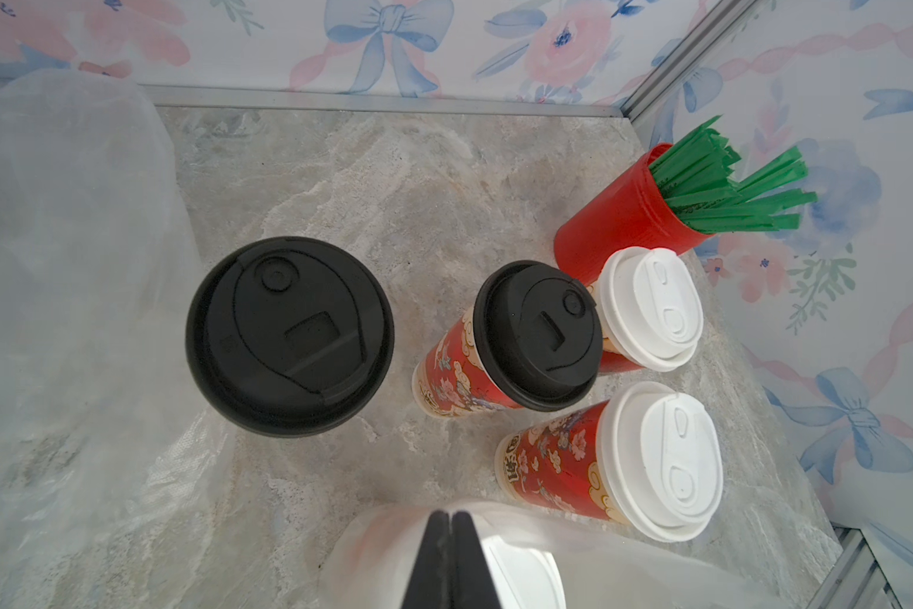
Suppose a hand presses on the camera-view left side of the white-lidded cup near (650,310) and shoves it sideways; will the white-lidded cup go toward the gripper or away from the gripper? away from the gripper
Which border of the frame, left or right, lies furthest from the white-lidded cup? left
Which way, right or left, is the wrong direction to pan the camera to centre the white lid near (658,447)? left
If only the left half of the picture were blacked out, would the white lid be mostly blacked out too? no
